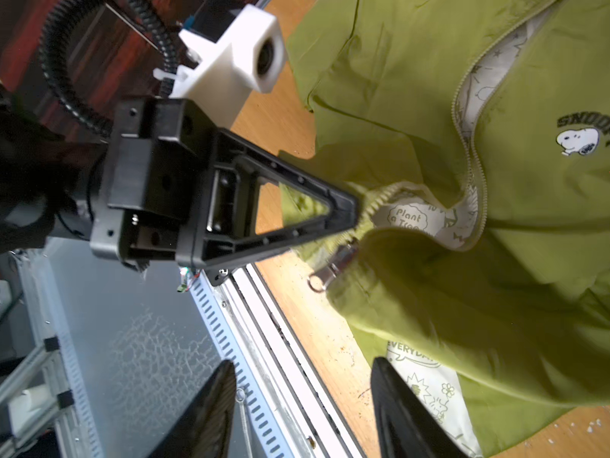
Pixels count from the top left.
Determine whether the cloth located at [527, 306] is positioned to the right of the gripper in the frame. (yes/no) Yes.
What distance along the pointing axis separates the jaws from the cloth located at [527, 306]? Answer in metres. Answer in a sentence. The fingertips would come level with the cloth located at [527, 306] after a forward move of 0.145 metres.
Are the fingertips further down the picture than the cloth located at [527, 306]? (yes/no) Yes.
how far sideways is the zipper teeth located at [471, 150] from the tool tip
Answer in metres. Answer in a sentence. Relative to the jaws, the side-to-side position of the zipper teeth located at [471, 150] is 0.210 metres to the right.
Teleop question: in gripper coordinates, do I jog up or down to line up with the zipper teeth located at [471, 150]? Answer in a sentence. For pointing at the zipper teeth located at [471, 150], the required vertical shift in the gripper's own frame is up.
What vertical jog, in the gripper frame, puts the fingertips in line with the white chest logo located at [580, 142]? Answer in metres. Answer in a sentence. In the end effector's frame, the vertical correction needed to align with the white chest logo located at [580, 142] is 0.044 metres up.
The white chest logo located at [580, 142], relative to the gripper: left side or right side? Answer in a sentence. To reach the white chest logo located at [580, 142], the hand has to go right.
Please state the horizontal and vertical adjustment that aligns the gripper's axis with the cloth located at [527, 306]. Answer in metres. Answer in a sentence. The in-plane displacement from the gripper axis to the cloth located at [527, 306] amounts to 0.248 metres to the right and 0.108 metres down.
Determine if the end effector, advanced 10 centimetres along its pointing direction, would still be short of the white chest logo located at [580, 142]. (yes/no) Yes.
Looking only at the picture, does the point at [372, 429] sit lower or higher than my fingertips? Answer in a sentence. The point at [372, 429] is lower in the picture.
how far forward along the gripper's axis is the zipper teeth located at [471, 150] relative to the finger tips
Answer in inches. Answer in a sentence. The forward distance from the fingertips along the gripper's axis to the zipper teeth located at [471, 150] is 9.8 inches.
